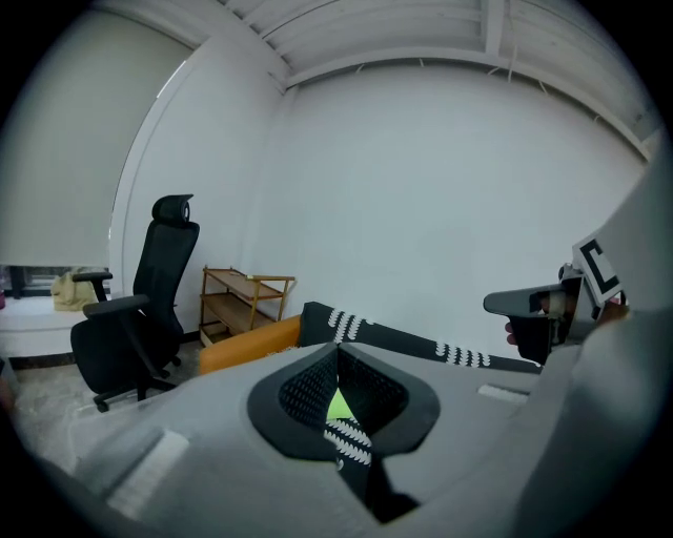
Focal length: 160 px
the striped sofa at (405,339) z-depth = 72.2 cm
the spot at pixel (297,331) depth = 86.2 cm
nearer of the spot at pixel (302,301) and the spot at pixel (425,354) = the spot at pixel (425,354)
